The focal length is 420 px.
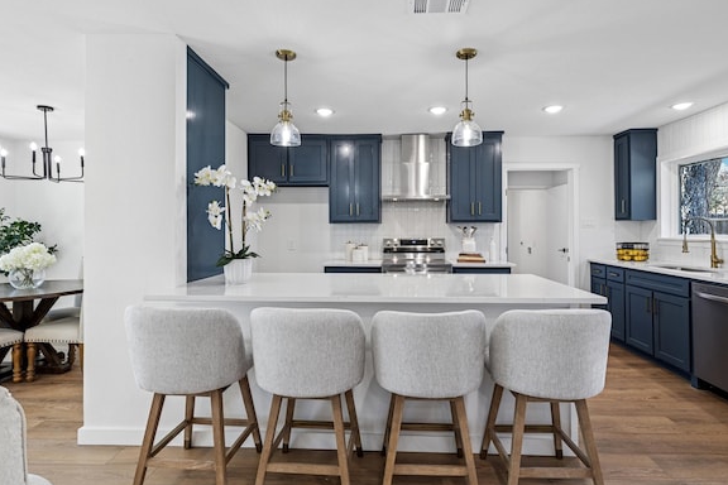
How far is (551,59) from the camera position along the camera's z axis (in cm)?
263

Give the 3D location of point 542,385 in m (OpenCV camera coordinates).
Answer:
(0.73, 0.59, 1.71)

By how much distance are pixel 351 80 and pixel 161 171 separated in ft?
4.80

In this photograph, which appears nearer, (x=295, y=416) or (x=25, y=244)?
(x=295, y=416)

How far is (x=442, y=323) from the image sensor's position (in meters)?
1.67

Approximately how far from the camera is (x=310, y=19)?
2182 millimetres

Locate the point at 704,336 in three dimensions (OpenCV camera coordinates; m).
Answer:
(2.53, 0.70, 3.04)

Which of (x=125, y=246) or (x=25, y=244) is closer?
(x=125, y=246)

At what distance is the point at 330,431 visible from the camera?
2.32 meters

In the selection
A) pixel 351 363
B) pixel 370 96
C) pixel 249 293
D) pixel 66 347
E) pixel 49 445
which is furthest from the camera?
pixel 66 347

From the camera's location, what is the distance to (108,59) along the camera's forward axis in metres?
2.41

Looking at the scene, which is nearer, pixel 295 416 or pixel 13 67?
pixel 295 416

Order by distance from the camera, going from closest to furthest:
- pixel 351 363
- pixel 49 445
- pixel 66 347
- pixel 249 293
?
1. pixel 351 363
2. pixel 249 293
3. pixel 49 445
4. pixel 66 347

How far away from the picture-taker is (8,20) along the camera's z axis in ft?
7.33

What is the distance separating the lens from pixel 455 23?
7.17ft

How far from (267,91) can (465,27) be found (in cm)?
170

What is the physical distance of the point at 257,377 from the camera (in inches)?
72.1

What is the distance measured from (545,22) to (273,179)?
329 cm

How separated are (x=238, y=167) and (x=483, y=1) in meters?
3.23

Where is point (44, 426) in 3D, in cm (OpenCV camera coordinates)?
(-198, 114, 270)

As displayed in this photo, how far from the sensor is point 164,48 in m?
2.40

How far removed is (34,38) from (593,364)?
3374 mm

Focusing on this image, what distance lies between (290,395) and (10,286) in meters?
3.47
